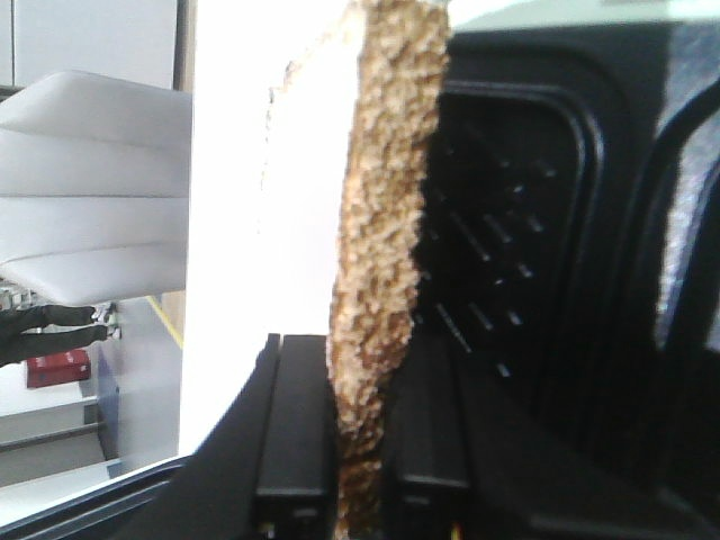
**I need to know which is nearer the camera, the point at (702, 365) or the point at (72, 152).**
The point at (702, 365).

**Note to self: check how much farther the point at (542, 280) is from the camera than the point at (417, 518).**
Approx. 4.2 cm.

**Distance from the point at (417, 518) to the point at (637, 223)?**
Approx. 6.6 cm.

